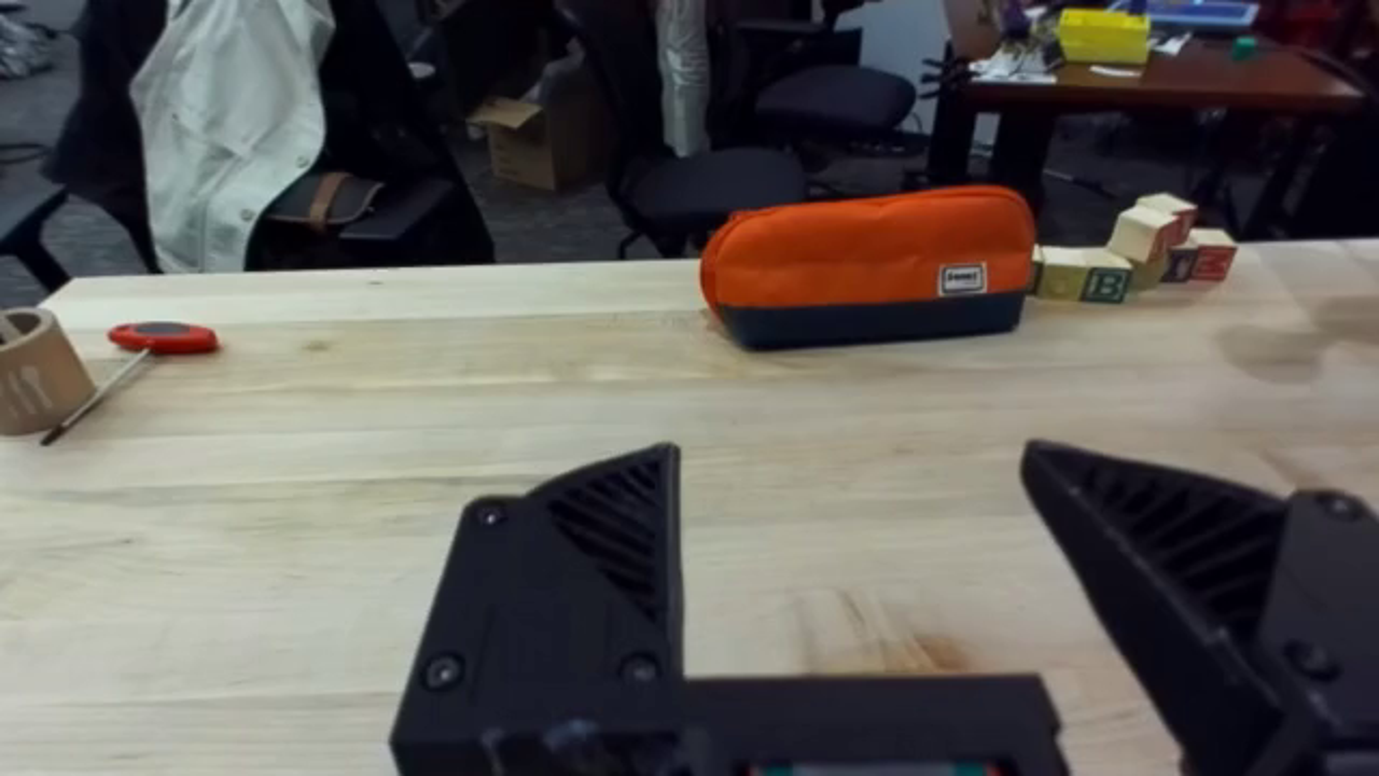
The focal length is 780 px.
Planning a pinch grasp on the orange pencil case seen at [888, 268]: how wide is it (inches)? 3.8in
